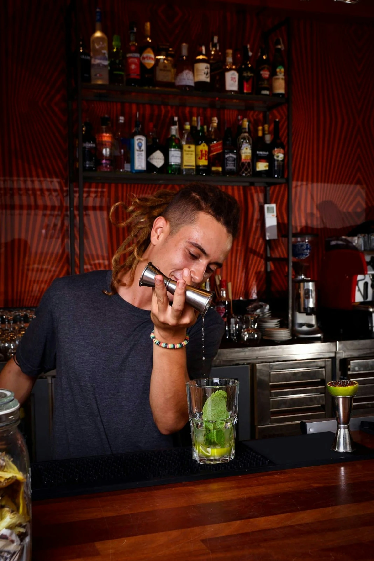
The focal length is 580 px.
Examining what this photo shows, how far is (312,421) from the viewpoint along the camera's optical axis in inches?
58.3

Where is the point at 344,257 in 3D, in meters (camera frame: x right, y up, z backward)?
(0.99, 0.14, -3.65)

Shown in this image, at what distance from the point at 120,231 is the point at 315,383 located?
147 centimetres

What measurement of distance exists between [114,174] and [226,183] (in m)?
0.81

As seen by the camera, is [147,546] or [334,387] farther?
[334,387]

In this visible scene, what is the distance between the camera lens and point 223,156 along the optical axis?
3494 millimetres

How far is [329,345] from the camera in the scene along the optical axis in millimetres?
3238

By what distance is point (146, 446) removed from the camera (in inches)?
62.2

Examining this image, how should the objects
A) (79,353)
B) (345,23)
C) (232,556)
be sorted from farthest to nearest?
(345,23)
(79,353)
(232,556)

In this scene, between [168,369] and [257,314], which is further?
[257,314]

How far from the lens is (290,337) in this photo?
10.9ft

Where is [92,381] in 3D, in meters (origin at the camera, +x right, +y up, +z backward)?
(-0.26, -0.28, -1.61)

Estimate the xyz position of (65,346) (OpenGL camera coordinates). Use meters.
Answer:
(-0.34, -0.19, -1.64)

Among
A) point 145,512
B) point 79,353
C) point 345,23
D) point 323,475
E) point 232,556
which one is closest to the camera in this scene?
point 232,556

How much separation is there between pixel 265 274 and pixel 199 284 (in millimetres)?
2374

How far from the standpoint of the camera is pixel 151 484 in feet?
3.65

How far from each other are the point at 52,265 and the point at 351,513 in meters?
2.73

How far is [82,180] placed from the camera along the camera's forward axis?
3111 millimetres

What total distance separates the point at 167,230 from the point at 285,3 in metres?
2.54

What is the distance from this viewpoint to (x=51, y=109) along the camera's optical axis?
3.40 meters

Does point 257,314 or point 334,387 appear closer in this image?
point 334,387

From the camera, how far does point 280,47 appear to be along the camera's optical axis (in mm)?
3615

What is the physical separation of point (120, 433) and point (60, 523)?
635 millimetres
